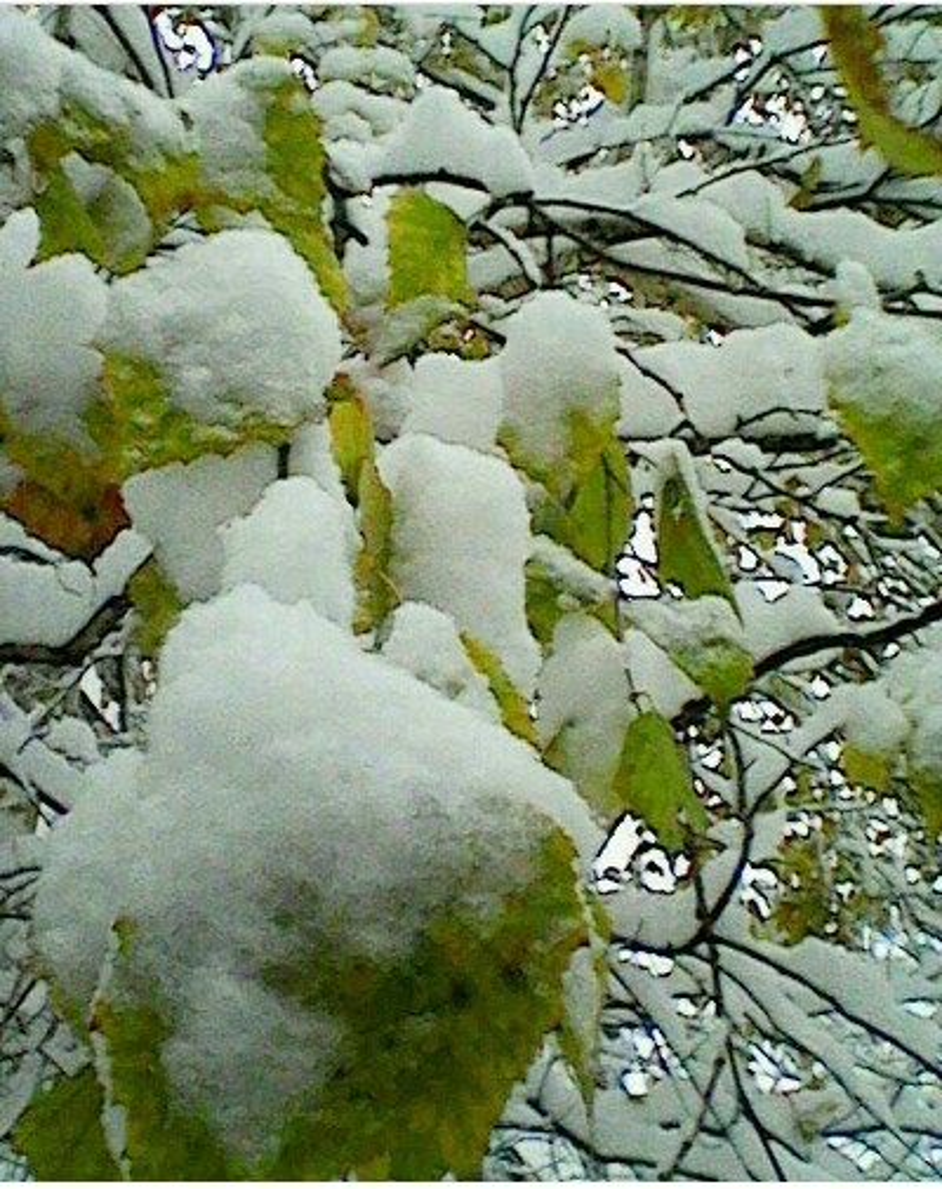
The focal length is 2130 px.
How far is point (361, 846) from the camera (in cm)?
38.5
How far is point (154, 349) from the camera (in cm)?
49.9
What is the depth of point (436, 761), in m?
0.397
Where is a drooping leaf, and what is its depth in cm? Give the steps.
Location: (392, 1044)
Edge pixels: (128, 1133), (585, 935)
Size in the image = √((585 − 128)² + (1133 − 935)²) = 498 px
Actual size ≈ 9.0 cm
Distance from the camera = focal length × actual size ÷ size in the image = 2130 × 9.0 ÷ 498 = 38.5 cm
